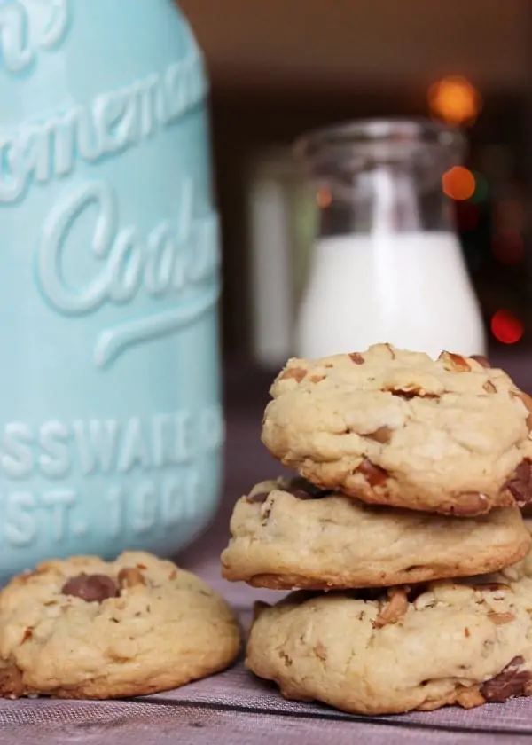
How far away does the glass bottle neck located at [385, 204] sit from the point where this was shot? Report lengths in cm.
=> approx. 52.9 centimetres
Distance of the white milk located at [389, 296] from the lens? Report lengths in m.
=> approx. 0.521 metres
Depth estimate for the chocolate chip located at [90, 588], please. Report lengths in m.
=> approx. 0.384 metres
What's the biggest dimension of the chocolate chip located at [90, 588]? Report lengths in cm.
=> approx. 1.4 centimetres
